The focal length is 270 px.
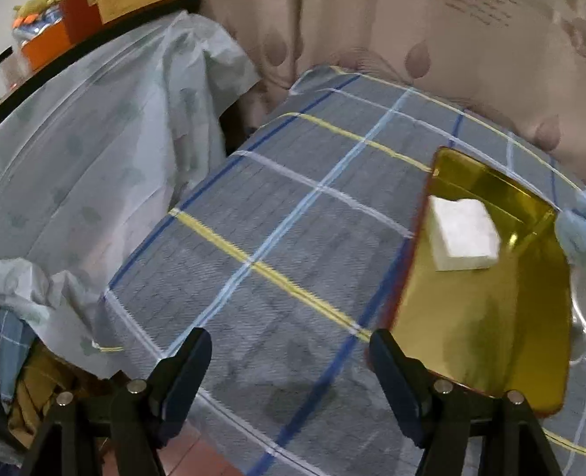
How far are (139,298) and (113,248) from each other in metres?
0.499

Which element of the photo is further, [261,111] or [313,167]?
[261,111]

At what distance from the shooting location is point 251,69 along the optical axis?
636 millimetres

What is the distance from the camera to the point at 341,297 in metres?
0.211

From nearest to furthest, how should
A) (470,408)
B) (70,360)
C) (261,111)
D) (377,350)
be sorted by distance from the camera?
(470,408)
(377,350)
(70,360)
(261,111)

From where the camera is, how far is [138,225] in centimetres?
60.8

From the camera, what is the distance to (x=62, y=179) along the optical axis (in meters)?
0.426

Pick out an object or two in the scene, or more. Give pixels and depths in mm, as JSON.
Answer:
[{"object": "white cloth block", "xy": [462, 235], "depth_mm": 211}, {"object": "light blue cover", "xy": [73, 164], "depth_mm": 439}, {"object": "tray", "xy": [484, 328], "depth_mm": 188}]

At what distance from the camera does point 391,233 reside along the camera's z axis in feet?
0.809

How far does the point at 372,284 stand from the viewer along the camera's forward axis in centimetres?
21.8

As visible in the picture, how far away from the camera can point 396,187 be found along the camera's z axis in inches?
11.09

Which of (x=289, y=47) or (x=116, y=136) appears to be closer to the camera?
(x=289, y=47)

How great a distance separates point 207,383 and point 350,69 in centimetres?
58.5

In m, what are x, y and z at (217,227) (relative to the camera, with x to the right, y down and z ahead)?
(-0.073, -0.011, 0.253)

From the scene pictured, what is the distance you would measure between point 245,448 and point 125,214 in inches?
24.94

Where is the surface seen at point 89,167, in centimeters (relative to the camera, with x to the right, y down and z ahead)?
(-46.3, -17.2, 47.7)

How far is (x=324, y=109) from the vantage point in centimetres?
37.4

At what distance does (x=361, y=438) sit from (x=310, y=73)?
55.8 centimetres
